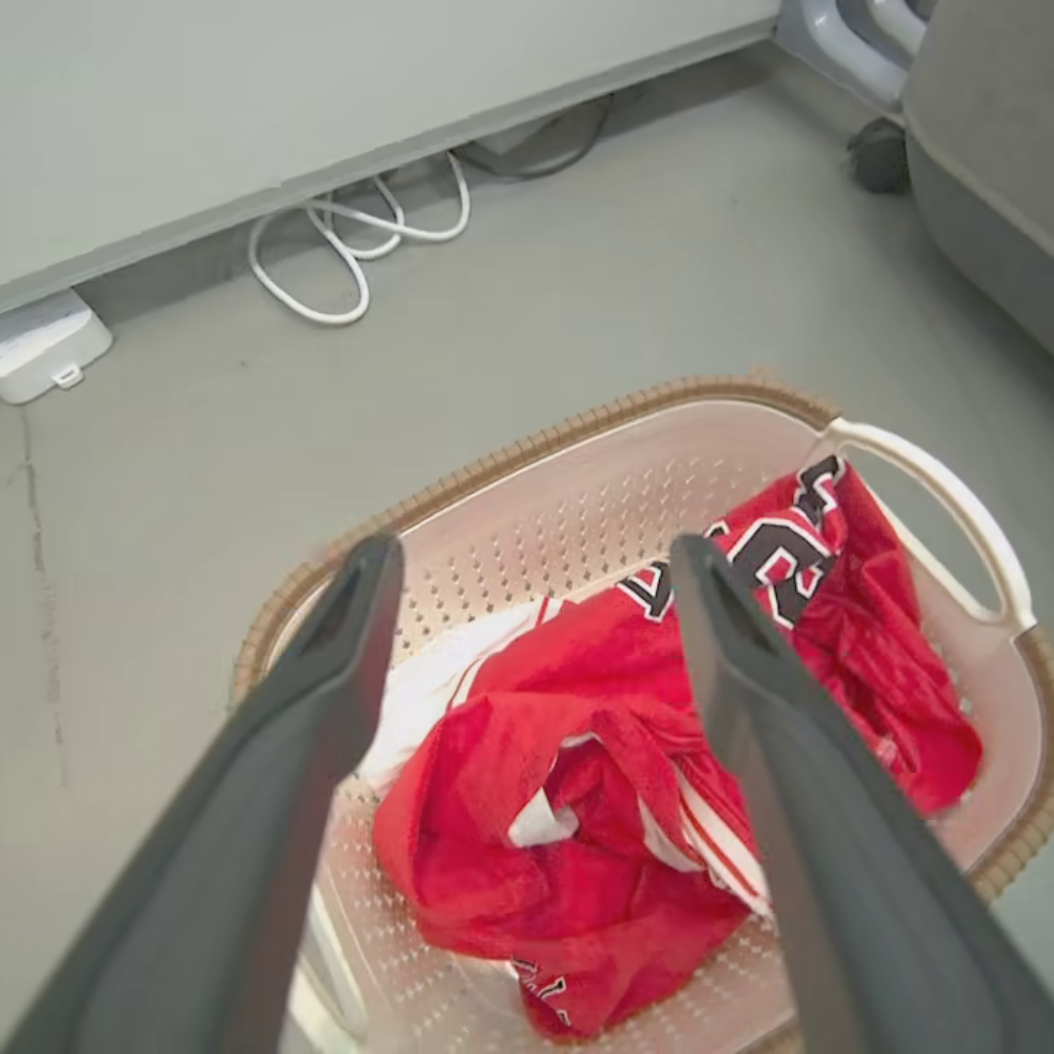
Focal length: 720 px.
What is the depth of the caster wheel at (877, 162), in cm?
60.0
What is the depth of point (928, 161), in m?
0.487
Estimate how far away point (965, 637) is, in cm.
29.6
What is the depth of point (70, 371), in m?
0.546
